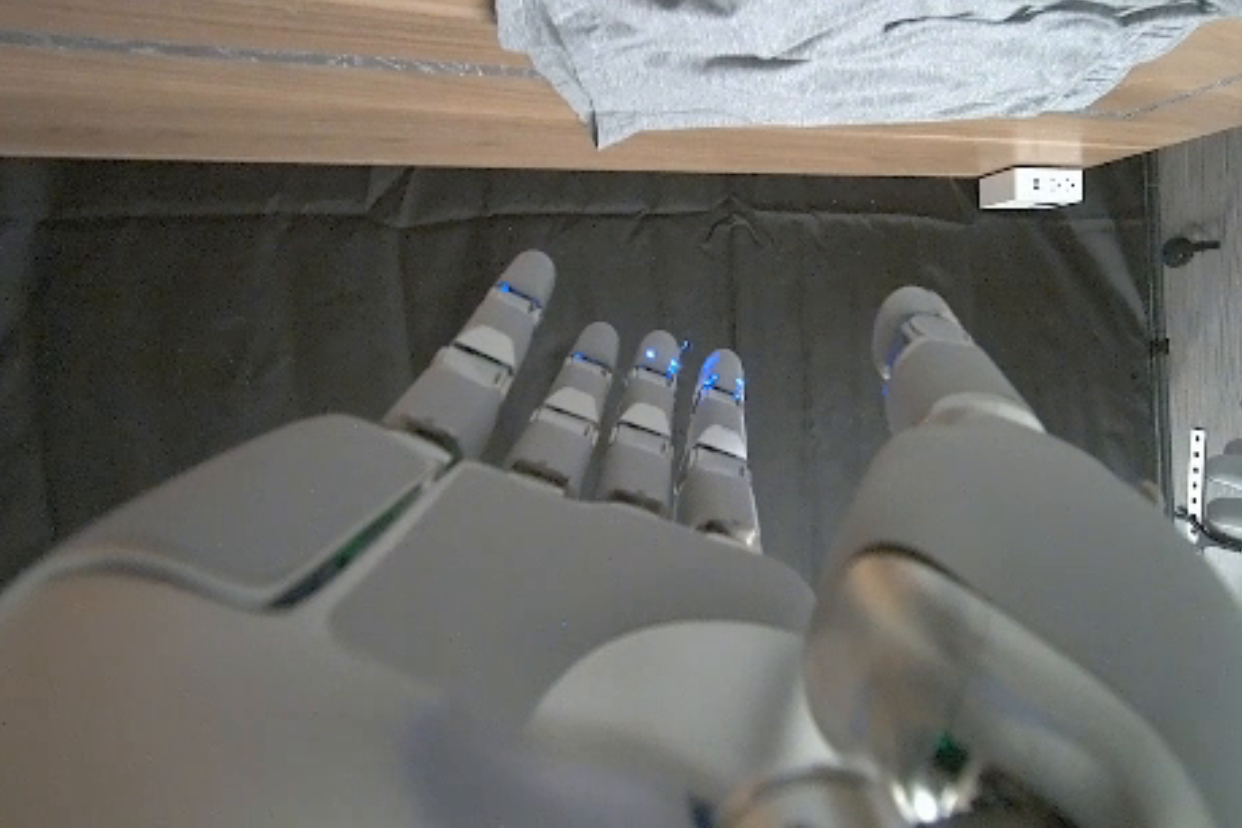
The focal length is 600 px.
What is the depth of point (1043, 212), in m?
0.996
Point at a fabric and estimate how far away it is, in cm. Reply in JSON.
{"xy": [177, 304], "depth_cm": 61.2}
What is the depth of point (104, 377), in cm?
59.5
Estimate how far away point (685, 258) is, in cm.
77.3
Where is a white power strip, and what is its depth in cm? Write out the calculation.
Position in the image: (1032, 188)
Edge pixels: (980, 186), (1081, 186)
Size in the image = 1081 − 980 = 101 px
Physical size ≈ 16.2 cm
Depth = focal length × physical size / size in the image = 600 × 16.2 / 101 = 96.2 cm
